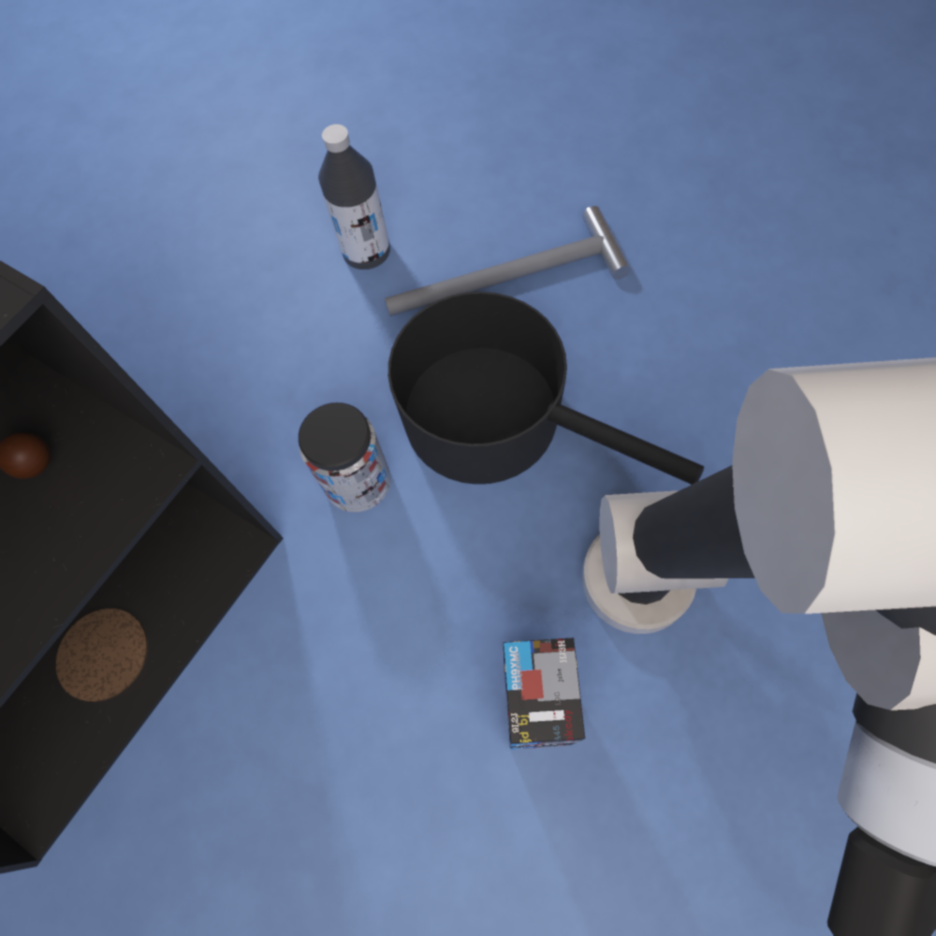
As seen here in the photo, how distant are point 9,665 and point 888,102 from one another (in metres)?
1.321

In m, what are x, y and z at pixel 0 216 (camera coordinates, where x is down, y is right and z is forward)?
(-0.379, -0.704, 1.068)

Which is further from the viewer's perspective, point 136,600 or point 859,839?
point 136,600

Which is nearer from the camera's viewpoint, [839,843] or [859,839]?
[859,839]

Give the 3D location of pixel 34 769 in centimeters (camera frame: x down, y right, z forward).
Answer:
(31.8, -45.6, 74.6)

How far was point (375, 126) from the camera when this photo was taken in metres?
1.102

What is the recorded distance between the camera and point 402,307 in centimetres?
94.2

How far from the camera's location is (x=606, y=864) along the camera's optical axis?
0.691m

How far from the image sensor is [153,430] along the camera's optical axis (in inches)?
24.31

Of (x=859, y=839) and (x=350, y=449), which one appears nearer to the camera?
(x=859, y=839)

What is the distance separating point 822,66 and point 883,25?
142 millimetres

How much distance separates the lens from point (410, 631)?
790mm

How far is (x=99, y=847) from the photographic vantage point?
720 mm

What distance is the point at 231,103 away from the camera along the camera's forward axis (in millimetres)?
1139

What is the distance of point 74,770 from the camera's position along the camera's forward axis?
2.438 ft

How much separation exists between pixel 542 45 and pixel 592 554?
87.0 centimetres

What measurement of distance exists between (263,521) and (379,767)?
0.943ft
